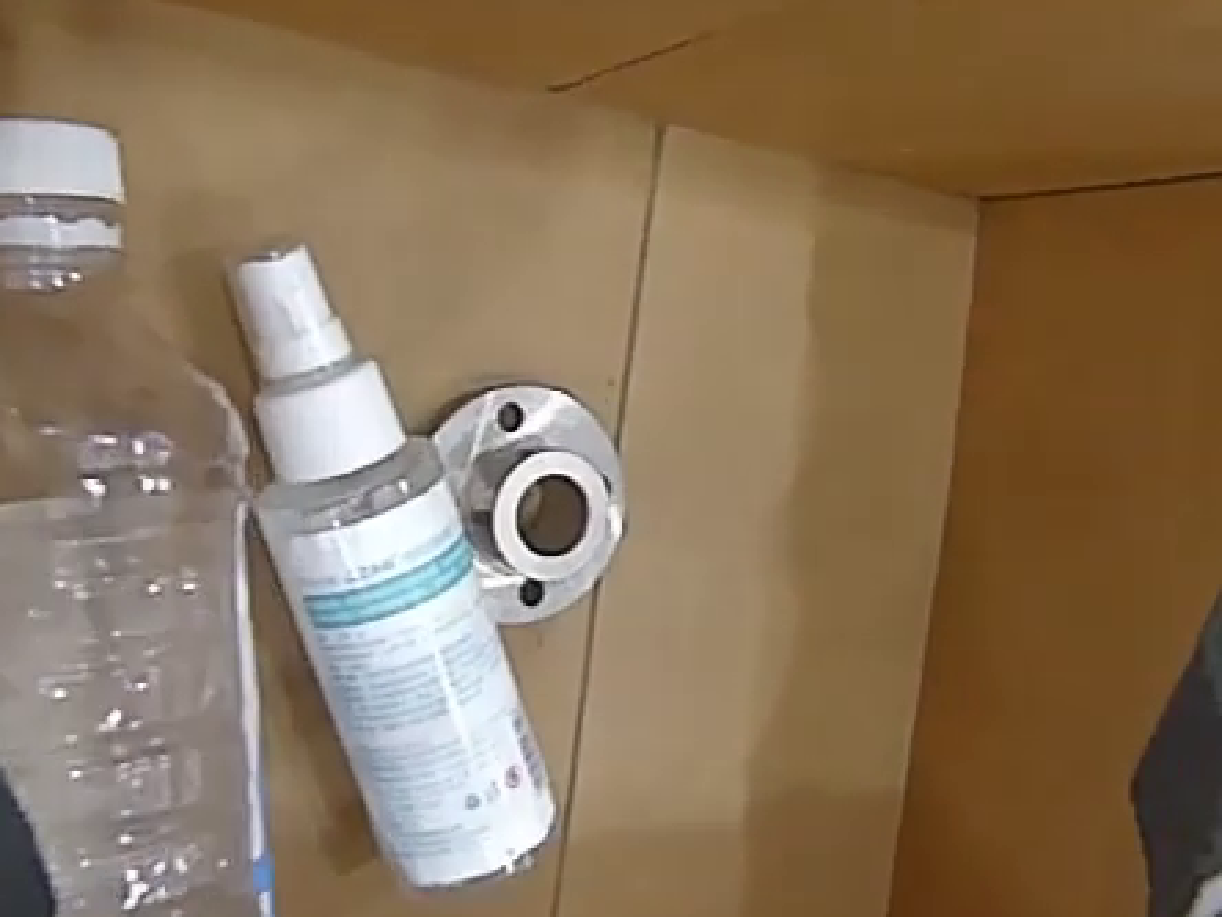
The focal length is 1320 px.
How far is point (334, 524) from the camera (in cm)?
25.6
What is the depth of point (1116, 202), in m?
0.33
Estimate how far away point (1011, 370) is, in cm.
35.9
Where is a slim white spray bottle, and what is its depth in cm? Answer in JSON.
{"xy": [400, 609], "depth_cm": 26.1}
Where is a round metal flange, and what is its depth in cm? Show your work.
Position in the image: (546, 502)
Endpoints: (501, 385), (579, 599)
Span in the image = sqrt((579 - 501)**2 + (599 - 385)**2) = 228 px
Real span ~ 5.1 cm
Distance = focal length * real span / span in the image = 1320 * 5.1 / 228 = 29.5 cm
